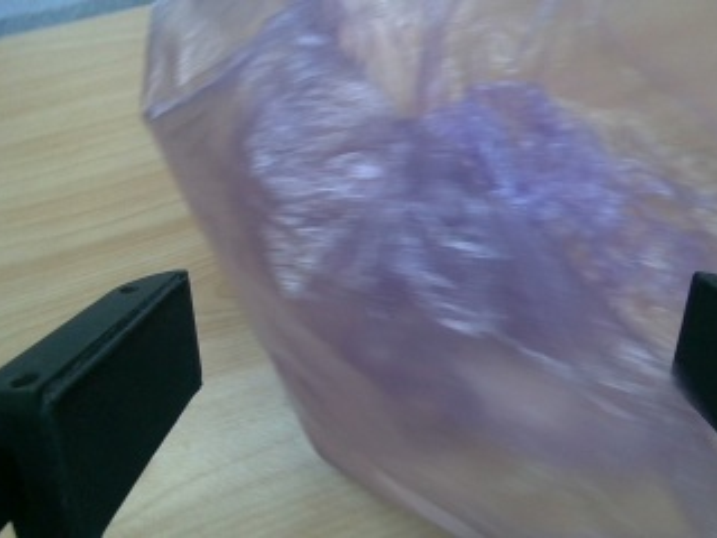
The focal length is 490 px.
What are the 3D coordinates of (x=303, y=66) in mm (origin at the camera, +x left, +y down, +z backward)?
(29, -110, -266)

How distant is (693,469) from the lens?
0.162 meters

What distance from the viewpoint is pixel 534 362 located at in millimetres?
183

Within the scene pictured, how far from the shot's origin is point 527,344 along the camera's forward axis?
0.613 ft

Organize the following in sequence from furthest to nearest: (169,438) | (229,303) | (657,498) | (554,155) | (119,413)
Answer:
(554,155) → (229,303) → (169,438) → (657,498) → (119,413)

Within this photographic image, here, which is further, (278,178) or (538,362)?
(278,178)

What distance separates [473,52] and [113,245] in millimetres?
207

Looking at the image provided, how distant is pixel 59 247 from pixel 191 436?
11.1cm

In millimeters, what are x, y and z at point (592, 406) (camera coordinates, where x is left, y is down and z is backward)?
(-87, 51, -175)

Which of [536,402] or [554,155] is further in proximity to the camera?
[554,155]

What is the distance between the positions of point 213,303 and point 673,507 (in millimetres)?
187

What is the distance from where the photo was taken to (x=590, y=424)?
172 mm

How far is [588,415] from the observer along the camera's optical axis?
173 mm

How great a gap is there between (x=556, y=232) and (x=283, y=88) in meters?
0.158

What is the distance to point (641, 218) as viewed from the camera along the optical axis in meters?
0.208

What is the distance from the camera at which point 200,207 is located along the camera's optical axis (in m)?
0.230

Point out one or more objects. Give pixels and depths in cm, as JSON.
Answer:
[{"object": "bag", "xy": [478, 270], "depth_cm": 20.3}]

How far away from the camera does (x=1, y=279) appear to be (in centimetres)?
22.3
